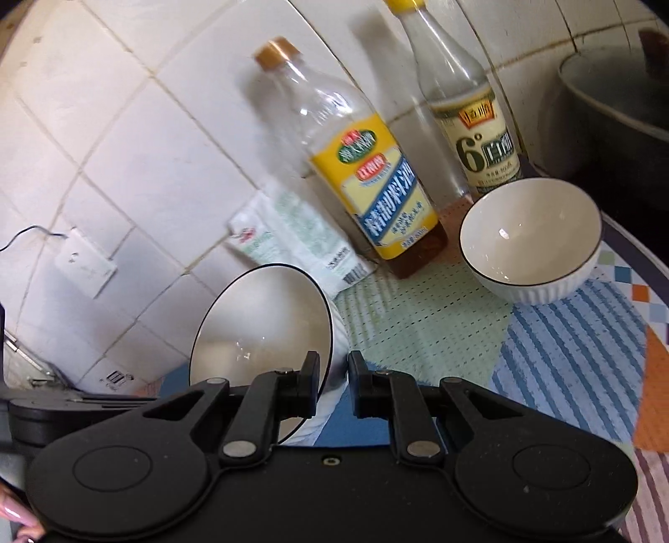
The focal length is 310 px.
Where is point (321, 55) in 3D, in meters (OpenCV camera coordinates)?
(-0.009, -0.228, 0.242)

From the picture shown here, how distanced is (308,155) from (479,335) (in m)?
0.21

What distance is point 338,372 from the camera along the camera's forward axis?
135mm

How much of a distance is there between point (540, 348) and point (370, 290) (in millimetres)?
199

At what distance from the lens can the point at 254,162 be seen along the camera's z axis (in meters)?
0.31

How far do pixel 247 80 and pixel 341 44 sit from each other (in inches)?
3.95

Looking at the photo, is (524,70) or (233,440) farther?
(524,70)

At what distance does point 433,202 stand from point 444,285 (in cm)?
12.4

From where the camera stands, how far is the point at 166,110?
0.837 ft

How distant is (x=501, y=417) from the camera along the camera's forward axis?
7.0 centimetres

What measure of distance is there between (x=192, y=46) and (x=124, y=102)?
9.7 cm

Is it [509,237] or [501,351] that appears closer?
[501,351]

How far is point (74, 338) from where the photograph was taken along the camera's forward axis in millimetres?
451

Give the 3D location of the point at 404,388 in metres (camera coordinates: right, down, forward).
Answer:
(0.022, 0.029, 0.086)

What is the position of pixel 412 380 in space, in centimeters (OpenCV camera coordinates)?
(2.5, 2.8, 9.2)

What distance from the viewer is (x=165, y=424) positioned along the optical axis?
6.1 cm

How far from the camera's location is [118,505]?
0.03 metres

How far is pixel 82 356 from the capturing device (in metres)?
0.48

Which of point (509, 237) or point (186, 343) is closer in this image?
point (509, 237)

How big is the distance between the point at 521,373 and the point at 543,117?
319mm

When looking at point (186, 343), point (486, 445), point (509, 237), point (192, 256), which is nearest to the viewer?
point (486, 445)

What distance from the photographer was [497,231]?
0.24 m

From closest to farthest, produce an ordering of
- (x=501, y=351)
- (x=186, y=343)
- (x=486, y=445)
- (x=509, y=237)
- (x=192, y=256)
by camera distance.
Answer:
(x=486, y=445), (x=501, y=351), (x=509, y=237), (x=192, y=256), (x=186, y=343)
